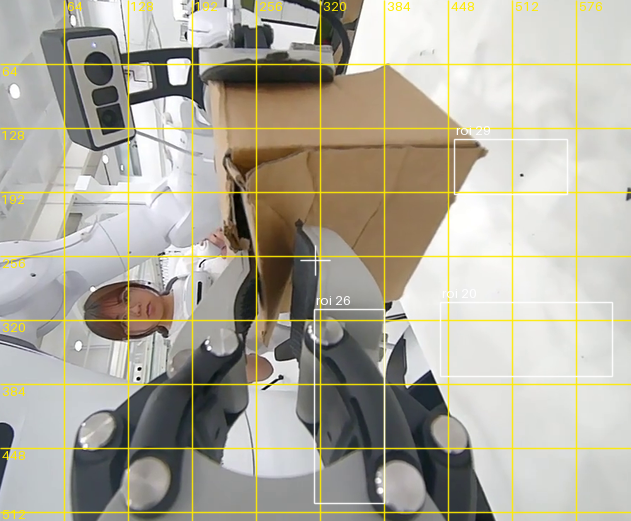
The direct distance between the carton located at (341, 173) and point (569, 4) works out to 24.3 cm.
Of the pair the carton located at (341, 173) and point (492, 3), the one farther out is point (492, 3).
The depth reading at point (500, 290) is 29.9 cm.
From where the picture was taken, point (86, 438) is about 6.3 cm away.
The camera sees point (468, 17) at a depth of 30.6 cm.
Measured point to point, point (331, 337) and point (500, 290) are 26.7 cm apart.
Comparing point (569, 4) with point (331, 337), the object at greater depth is point (569, 4).
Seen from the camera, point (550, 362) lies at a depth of 25.7 cm.
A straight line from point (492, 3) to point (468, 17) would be 3.1 cm long.
